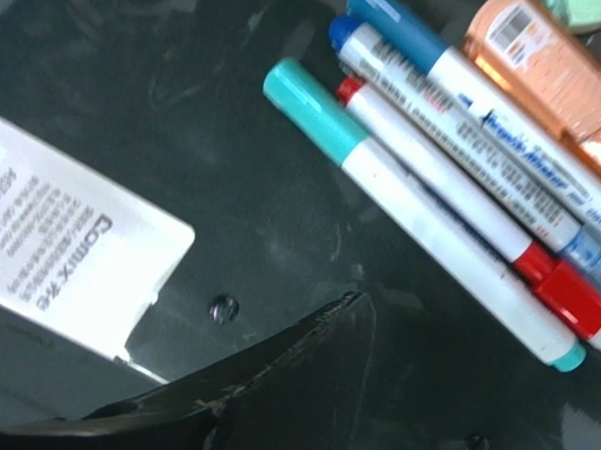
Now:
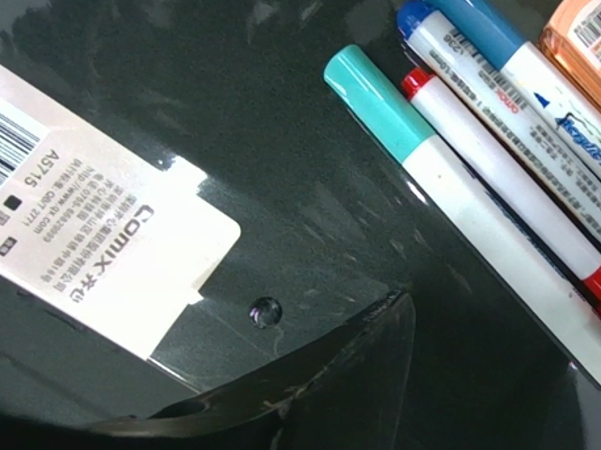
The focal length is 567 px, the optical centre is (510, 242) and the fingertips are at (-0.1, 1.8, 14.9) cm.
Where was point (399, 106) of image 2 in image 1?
[334, 113]
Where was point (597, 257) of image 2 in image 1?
[525, 240]
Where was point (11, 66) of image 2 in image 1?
out of view
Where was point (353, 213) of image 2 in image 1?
[300, 213]
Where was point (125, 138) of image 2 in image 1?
[80, 154]
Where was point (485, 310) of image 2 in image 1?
[428, 295]
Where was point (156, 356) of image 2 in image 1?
[123, 353]
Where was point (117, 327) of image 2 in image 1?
[83, 328]
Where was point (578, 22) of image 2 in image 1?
[493, 29]
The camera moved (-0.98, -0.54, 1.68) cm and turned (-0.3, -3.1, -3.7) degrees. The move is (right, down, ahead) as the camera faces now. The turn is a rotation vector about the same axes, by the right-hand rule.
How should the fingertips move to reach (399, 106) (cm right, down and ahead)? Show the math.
Same point in image 1: (334, 113)
Lens distortion: small
Corrected for the turn = (334, 113) rotated by (0.3, 3.1, 3.7) degrees = (376, 102)
Parallax in x = 376 - 399 = -23 px
Pixels from centre = 376 - 510 = -134 px
Depth = (focal length * move right - pixels from centre * move ahead) / parallax = (567 * (-0.98) - (-134) * 1.68) / (-23) = (-555.66 - (-225.12)) / (-23) = -330.54 / (-23) = 14.4 cm
Right of the camera = (x - centre x) * depth / focal length = (399 - 510) * 14.4 / 567 = -2.8 cm
Down from the camera = (y - centre y) * depth / focal length = (106 - 242) * 14.4 / 567 = -3.5 cm
Offset = (right, down, depth) - fingertips = (-2.8, -3.5, 14.4) - (-0.1, 1.8, 14.9) = (-2.7, -5.3, -0.5) cm
Between the fingers? no
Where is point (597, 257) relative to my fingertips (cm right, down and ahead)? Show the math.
Same point in image 1: (525, 240)
Lens distortion: small
Corrected for the turn = (525, 240) rotated by (0.3, 3.1, 3.7) degrees = (556, 239)
Parallax in x = 556 - 597 = -41 px
Pixels from centre = 556 - 510 = 46 px
Depth = (focal length * move right - pixels from centre * move ahead) / parallax = (567 * (-0.98) - 46 * 1.68) / (-41) = (-555.66 - 77.28) / (-41) = -632.94 / (-41) = 15.4 cm
Right of the camera = (x - centre x) * depth / focal length = (597 - 510) * 15.4 / 567 = 2.4 cm
Down from the camera = (y - centre y) * depth / focal length = (257 - 242) * 15.4 / 567 = 0.4 cm
Offset = (right, down, depth) - fingertips = (2.4, 0.4, 15.4) - (-0.1, 1.8, 14.9) = (2.5, -1.4, 0.5) cm
Between the fingers? maybe
